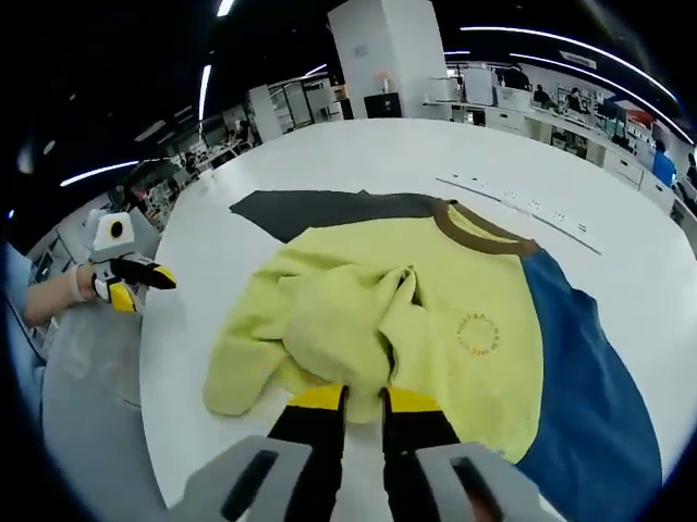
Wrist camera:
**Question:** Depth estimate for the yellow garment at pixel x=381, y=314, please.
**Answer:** Around 0.140 meters

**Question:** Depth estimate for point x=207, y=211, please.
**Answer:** Around 0.523 meters

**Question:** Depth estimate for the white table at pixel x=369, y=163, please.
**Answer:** Around 0.461 meters

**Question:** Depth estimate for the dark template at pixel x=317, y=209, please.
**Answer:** Around 0.345 meters

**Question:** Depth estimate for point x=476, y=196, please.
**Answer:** Around 0.297 meters

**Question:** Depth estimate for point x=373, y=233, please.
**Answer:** Around 0.265 meters

